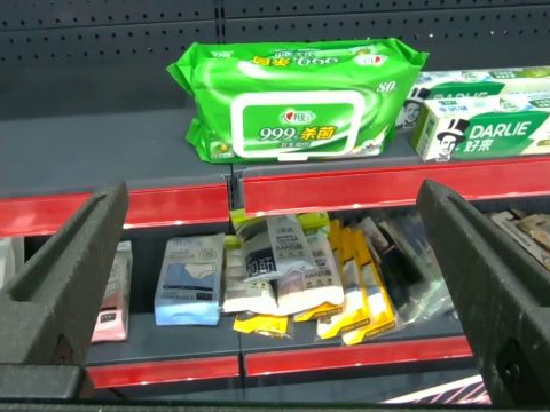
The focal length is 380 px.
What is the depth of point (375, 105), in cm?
27.4
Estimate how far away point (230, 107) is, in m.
0.280
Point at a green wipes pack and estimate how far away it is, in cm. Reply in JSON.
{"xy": [291, 97], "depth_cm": 27.1}
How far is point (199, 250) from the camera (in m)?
0.737
